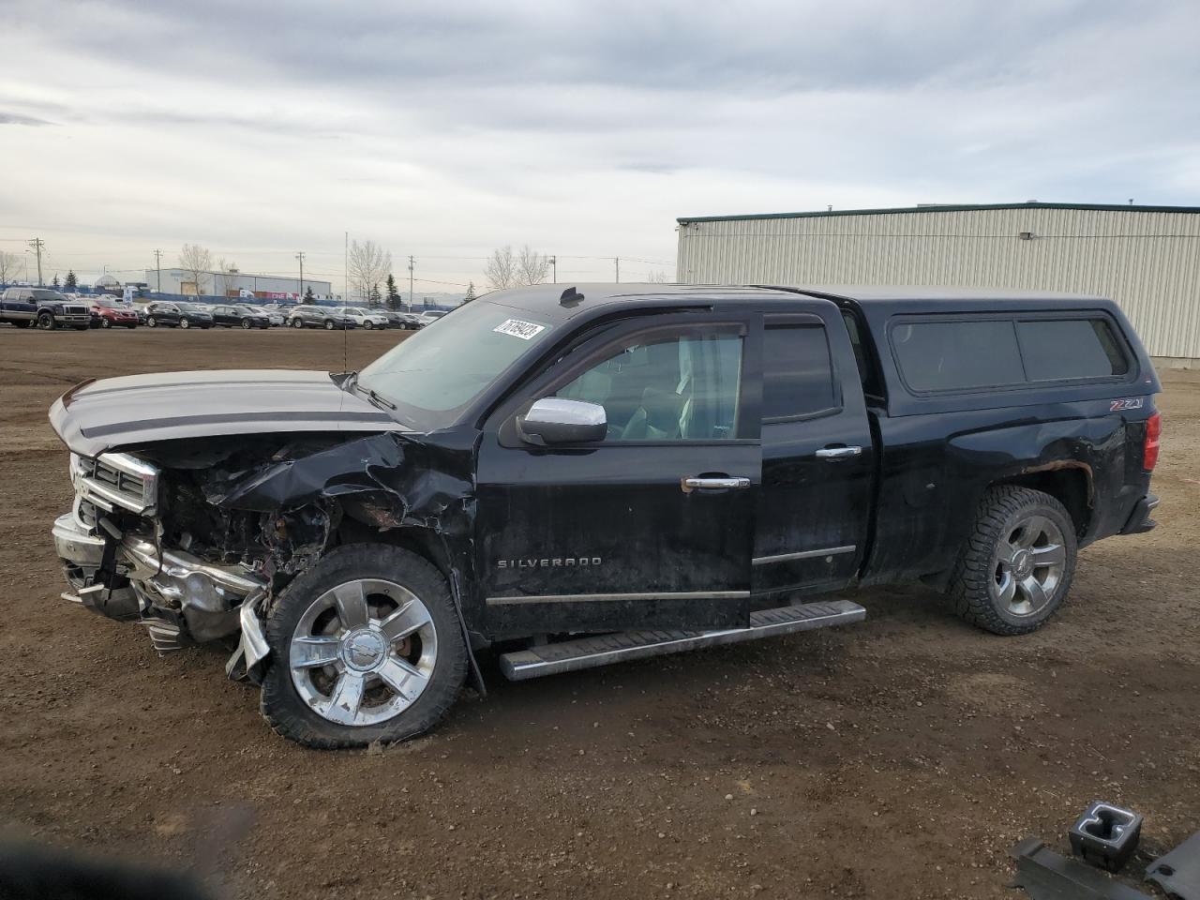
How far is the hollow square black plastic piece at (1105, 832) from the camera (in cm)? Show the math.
Edge pixels: (1071, 827), (1136, 850)
Real size ≈ 22.6 cm
Size in pixels = √((1136 - 1071)² + (850 - 827)²) = 69 px
Focal length ≈ 980 px
Distance = focal length × real size / size in pixels = 980 × 22.6 / 69 = 321.0 cm
